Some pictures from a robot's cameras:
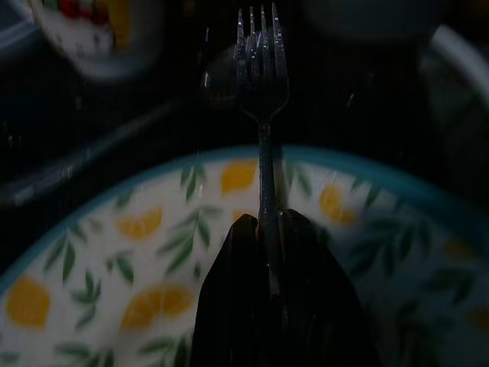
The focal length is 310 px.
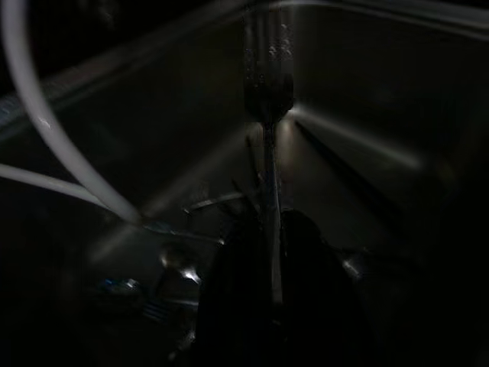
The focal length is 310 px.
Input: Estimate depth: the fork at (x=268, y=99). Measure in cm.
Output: Roughly 13.6cm.
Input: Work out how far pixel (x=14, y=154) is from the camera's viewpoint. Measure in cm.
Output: Its depth is about 27.4cm.
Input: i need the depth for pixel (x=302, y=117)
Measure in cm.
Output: I'd estimate 53.3cm.
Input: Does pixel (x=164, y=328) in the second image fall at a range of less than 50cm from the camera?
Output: Yes.
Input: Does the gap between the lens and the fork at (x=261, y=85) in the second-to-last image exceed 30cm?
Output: No.
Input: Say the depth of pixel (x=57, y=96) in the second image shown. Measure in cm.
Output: Depth: 29.3cm.
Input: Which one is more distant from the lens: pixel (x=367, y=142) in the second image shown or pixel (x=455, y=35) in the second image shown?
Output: It would be pixel (x=367, y=142) in the second image shown.
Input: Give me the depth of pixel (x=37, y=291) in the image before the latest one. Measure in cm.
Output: It's roughly 12.2cm from the lens.
